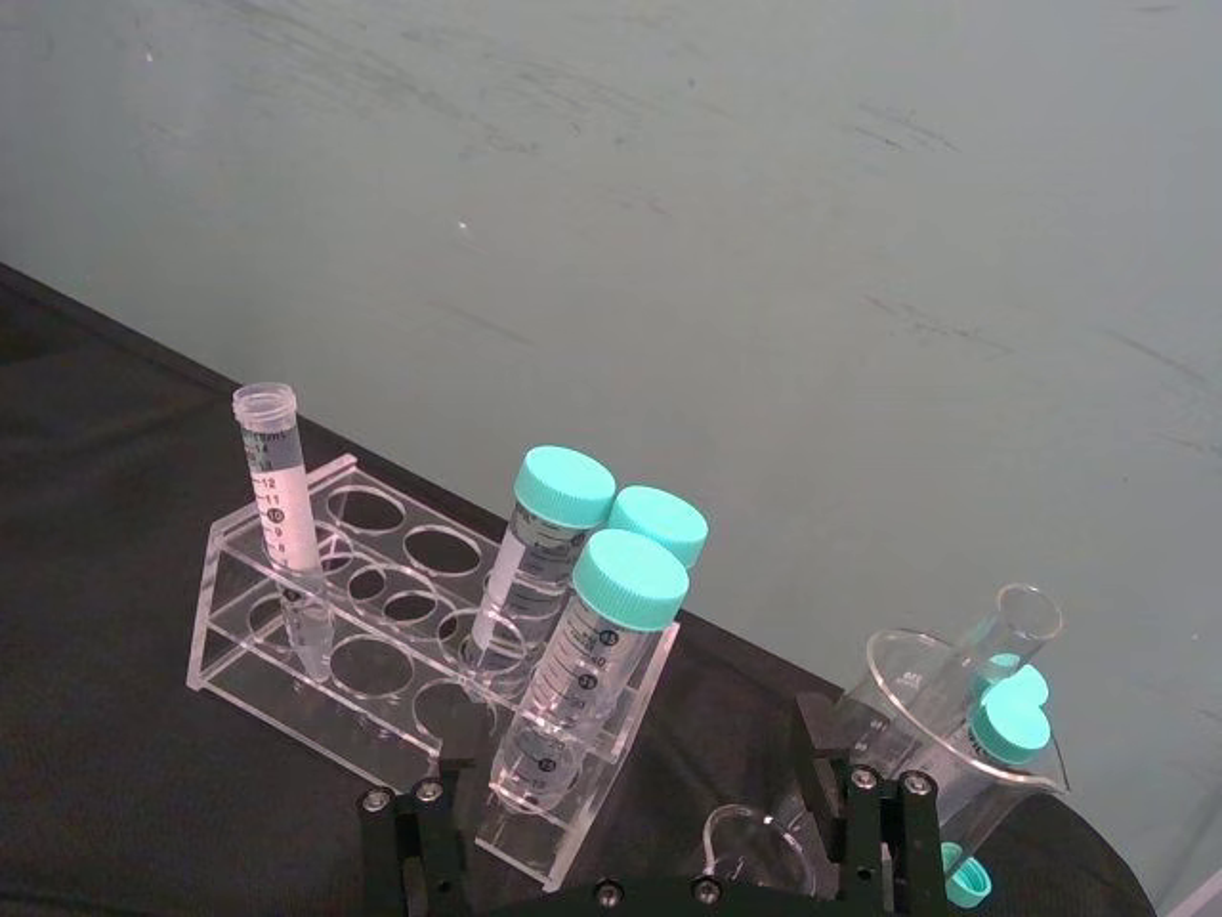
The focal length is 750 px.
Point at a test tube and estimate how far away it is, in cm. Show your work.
Position in the image: (264, 405)
Endpoints: (264, 536), (314, 527)
Size in the image = √((314 - 264)² + (536 - 527)²) = 51 px
True size ≈ 1.6 cm
Depth = focal length · true size / size in the image = 750 · 1.6 / 51 = 23.5 cm
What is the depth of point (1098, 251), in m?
0.604
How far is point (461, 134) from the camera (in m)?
0.735
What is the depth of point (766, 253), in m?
0.686
